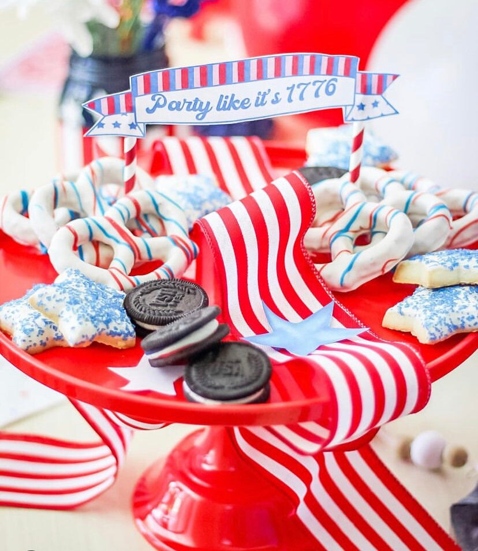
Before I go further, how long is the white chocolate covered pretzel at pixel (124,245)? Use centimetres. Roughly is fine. Looks like 8 cm.
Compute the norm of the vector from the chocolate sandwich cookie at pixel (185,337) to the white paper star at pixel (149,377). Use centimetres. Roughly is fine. My estimate is 3 cm.
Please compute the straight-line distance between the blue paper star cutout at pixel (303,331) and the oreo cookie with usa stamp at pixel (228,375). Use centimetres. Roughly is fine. I'd say 7 cm.
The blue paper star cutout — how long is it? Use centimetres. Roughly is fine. close to 7 cm
